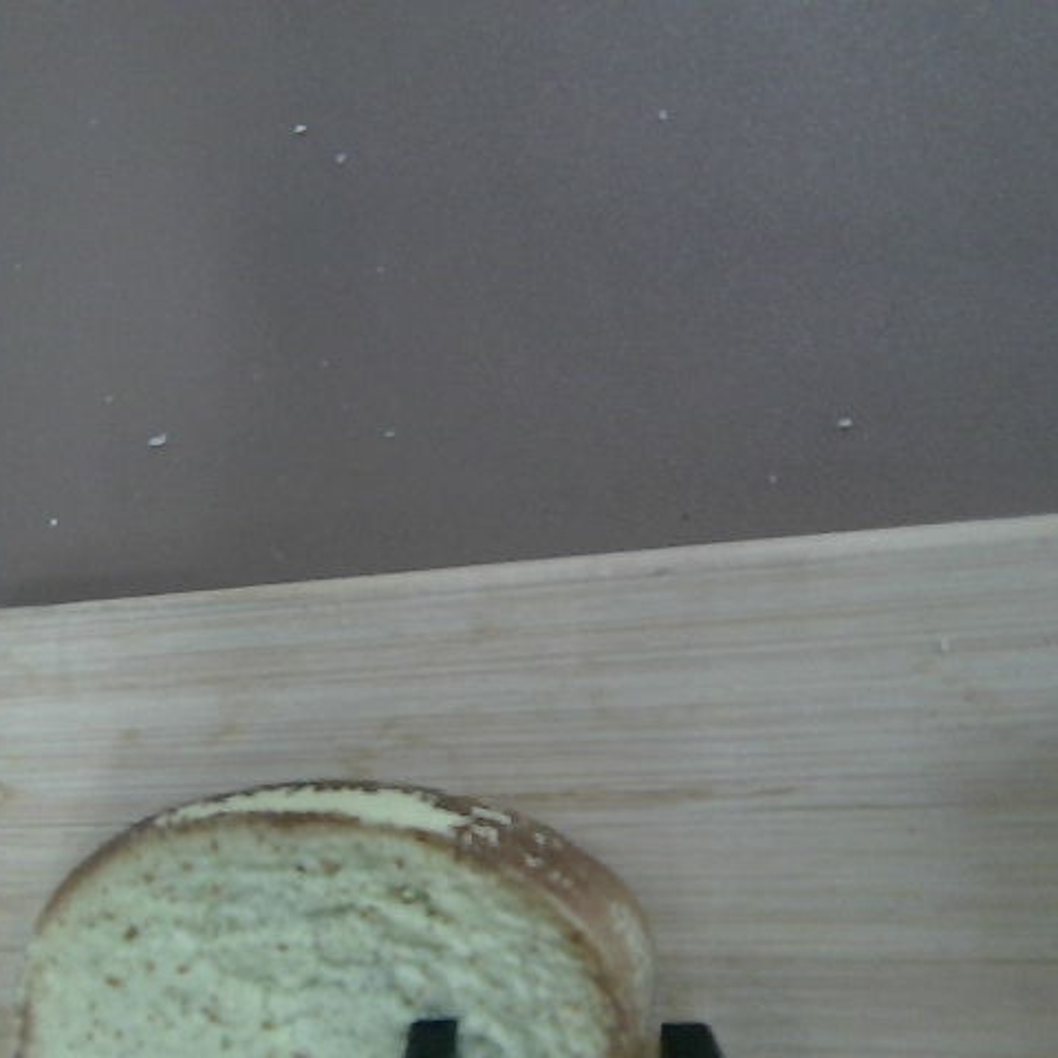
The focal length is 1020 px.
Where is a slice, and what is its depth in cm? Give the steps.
Position in the image: (314, 929)
Opposite edges: (38, 920), (642, 920)
Apparent size = 642 − 38 = 604 px
True size ≈ 9.8 cm
Distance from the camera = focal length × true size / apparent size = 1020 × 9.8 / 604 = 16.5 cm
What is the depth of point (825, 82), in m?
0.183
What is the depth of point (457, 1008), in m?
0.145
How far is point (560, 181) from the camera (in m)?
0.193
